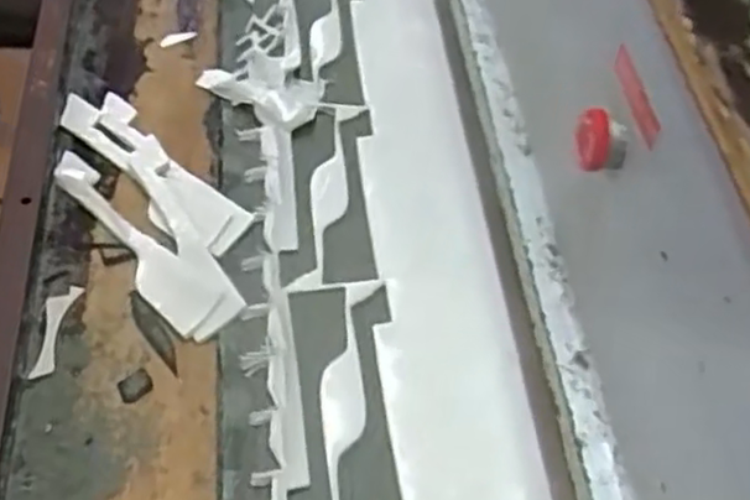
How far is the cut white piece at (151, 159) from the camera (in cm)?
73.8
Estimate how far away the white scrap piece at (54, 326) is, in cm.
63.6
